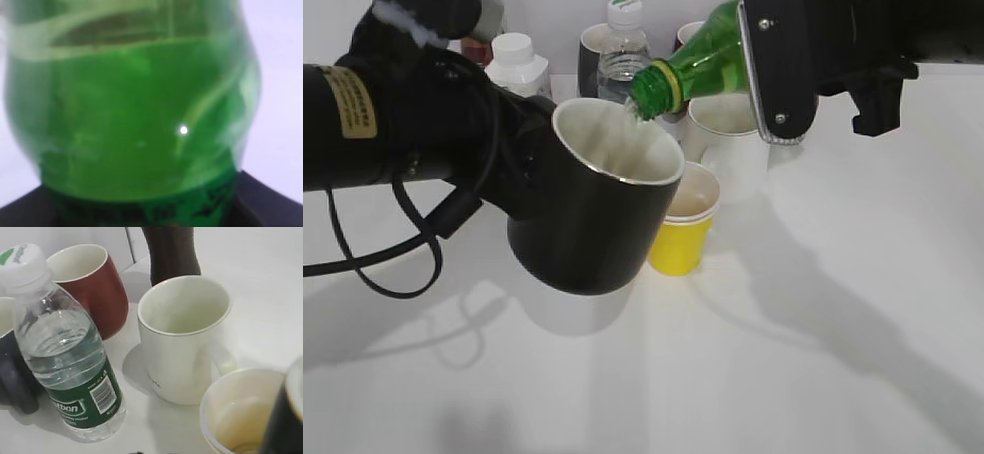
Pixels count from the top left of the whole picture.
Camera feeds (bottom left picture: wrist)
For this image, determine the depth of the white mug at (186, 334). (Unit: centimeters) Maybe 26.7 centimeters.
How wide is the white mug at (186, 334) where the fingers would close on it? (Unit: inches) That'd be about 2.9 inches.
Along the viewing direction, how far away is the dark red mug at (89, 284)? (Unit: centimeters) Roughly 36.2 centimeters from the viewpoint.
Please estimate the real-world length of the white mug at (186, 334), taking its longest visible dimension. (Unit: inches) Maybe 4.6 inches.
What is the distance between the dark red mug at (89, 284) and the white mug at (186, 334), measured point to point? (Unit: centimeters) Close to 14.6 centimeters.
